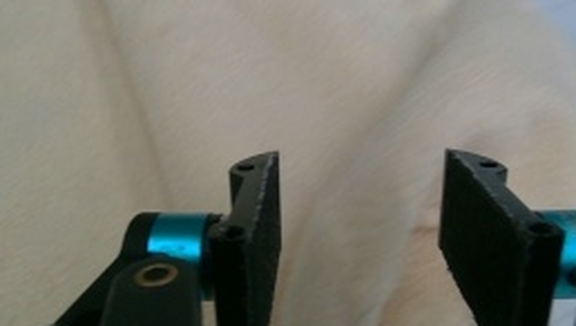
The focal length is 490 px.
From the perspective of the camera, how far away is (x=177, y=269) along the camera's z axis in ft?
0.23

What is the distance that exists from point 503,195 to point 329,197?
8.6cm

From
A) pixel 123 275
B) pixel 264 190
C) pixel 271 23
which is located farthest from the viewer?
pixel 271 23

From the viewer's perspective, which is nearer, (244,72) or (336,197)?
(336,197)

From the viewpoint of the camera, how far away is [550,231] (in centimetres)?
7.2

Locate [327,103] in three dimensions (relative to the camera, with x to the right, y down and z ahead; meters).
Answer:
(0.015, -0.023, 0.190)

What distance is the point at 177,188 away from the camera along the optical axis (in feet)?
0.57

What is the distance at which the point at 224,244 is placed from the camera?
0.240 feet

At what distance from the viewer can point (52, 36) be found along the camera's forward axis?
220 millimetres

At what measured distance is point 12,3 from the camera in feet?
0.77

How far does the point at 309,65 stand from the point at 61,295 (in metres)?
0.12

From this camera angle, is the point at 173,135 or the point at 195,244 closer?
the point at 195,244

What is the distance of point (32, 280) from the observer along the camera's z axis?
160 millimetres

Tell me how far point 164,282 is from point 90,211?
11.7 cm

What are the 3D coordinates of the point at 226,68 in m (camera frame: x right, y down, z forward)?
(-0.025, -0.039, 0.204)

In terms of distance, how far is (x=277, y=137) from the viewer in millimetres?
183

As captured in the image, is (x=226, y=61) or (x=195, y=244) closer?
(x=195, y=244)

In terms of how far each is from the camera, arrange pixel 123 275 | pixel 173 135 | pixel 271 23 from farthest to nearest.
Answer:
1. pixel 271 23
2. pixel 173 135
3. pixel 123 275

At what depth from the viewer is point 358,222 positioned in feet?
0.51

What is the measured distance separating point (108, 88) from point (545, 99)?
17.5 cm

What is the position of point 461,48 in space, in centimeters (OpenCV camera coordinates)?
(7.1, -4.7, 19.5)
